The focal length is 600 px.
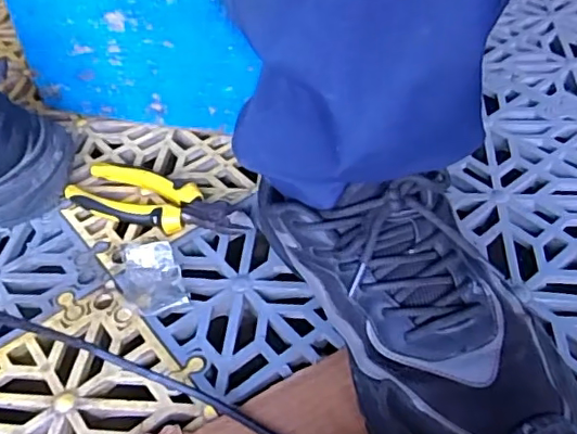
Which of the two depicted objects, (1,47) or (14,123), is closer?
(14,123)

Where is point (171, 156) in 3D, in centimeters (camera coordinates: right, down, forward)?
(-10.3, -5.3, 53.4)

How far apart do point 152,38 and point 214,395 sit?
29.1 centimetres

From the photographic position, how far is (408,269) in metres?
0.31

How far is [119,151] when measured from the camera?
0.54 m

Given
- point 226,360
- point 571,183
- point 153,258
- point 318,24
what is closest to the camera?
point 318,24

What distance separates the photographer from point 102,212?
0.47m

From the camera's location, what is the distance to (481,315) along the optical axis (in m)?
0.31

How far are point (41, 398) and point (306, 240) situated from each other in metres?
0.20

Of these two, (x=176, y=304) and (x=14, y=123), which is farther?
(x=14, y=123)

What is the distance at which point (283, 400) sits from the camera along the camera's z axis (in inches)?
13.84

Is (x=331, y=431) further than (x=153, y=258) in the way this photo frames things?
No

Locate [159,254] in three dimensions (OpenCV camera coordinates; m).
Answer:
(-0.090, 0.026, 0.421)

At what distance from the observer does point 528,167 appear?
0.48m

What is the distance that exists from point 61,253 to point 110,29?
7.41 inches

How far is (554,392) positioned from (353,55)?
0.20 m

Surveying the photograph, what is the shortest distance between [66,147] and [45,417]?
0.22m

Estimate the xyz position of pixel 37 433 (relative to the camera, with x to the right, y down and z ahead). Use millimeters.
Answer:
(-149, 128, 358)

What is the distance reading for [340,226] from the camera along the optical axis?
31.8 centimetres

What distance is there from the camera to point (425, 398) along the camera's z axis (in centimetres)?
29.2

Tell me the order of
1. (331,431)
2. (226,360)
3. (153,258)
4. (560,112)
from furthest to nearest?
(560,112) > (153,258) > (226,360) > (331,431)

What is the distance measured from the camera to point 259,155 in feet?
1.00

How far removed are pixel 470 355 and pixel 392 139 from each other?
0.13 meters
